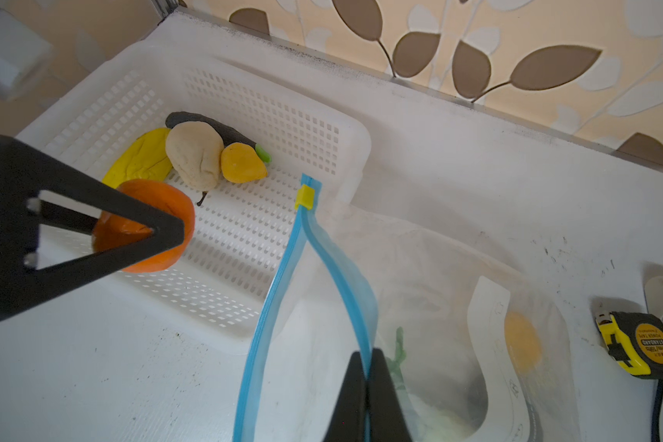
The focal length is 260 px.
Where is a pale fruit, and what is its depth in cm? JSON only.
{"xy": [193, 156], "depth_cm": 33.2}
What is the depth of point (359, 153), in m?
0.303
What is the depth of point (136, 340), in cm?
30.7
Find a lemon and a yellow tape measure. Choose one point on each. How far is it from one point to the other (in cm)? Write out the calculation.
Lemon: pixel (241, 162), depth ≈ 35.1 cm
Yellow tape measure: pixel (640, 344), depth ≈ 30.7 cm
Gap in the image plane ≈ 53.5 cm
Depth gap = 35.1 - 30.7 = 4.4 cm
Distance = √(gap in the image plane² + depth gap²) = √(53.5² + 4.4²) = 53.7 cm
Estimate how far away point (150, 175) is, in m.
0.350
